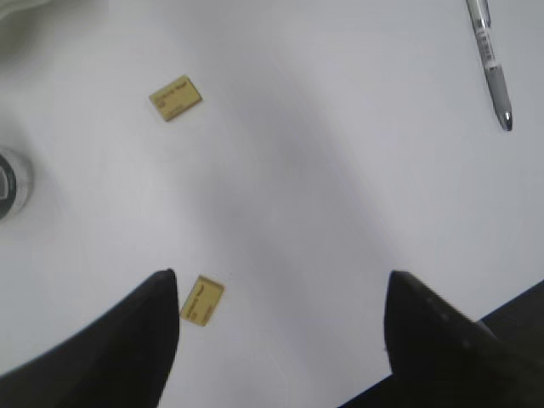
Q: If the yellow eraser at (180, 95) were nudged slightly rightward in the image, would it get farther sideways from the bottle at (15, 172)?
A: Yes.
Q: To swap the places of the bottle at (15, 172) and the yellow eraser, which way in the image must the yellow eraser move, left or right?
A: Left.
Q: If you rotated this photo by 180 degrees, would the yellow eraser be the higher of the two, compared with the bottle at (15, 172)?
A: No.
